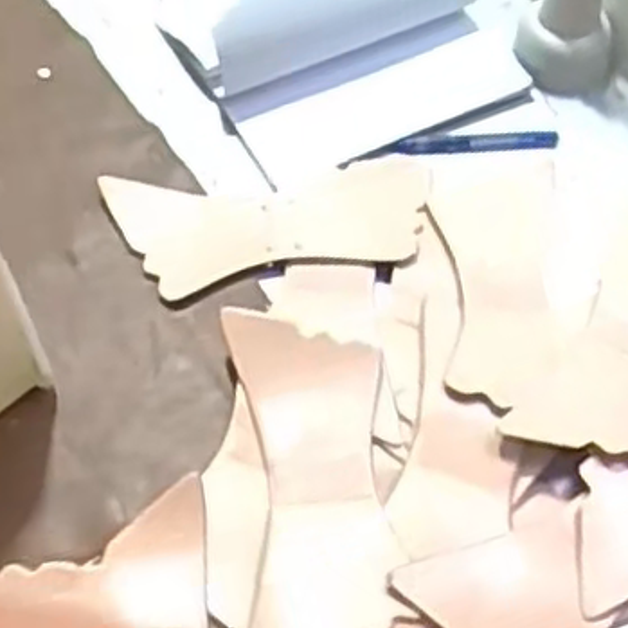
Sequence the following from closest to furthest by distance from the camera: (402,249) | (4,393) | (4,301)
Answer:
(4,301)
(4,393)
(402,249)

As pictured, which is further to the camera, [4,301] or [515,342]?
[515,342]

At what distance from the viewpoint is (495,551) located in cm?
61.1

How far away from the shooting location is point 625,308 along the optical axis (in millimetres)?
705

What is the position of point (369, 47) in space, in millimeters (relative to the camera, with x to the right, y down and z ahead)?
(41, -194, 810)

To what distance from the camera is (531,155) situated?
2.553 feet

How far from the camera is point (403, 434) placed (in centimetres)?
64.9

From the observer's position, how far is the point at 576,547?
2.015ft

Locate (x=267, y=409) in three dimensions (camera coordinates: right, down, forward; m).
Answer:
(-0.027, 0.054, 0.652)

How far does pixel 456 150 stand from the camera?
78.7 centimetres

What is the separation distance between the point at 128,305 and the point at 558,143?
1.043 ft

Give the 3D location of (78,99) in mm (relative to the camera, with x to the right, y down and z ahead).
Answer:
(-174, -158, 816)

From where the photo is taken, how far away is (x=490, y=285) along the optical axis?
2.336ft

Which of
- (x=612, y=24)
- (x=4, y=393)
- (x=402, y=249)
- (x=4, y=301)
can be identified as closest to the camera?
(x=4, y=301)

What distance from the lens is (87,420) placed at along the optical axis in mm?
661

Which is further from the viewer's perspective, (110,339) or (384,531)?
(110,339)

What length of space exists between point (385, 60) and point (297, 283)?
210 mm

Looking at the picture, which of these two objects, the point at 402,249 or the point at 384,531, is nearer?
the point at 384,531

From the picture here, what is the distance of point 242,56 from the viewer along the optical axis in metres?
0.780

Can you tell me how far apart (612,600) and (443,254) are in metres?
0.234

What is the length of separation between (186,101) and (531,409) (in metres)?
0.342

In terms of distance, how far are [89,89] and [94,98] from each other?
11 millimetres

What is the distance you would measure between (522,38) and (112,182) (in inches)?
12.43
